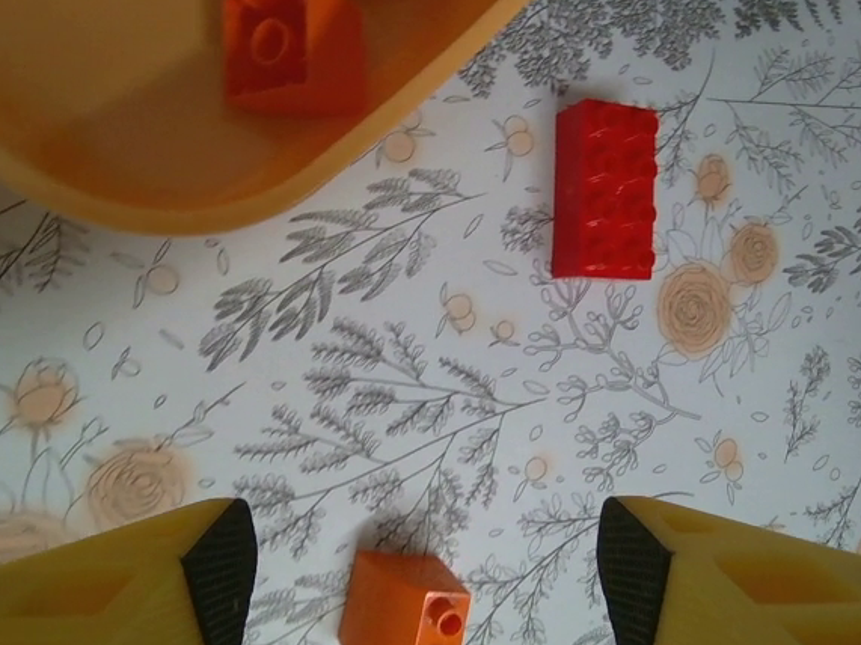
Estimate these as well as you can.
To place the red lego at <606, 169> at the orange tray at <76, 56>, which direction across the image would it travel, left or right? Left
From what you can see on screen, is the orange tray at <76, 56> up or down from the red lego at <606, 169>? Up
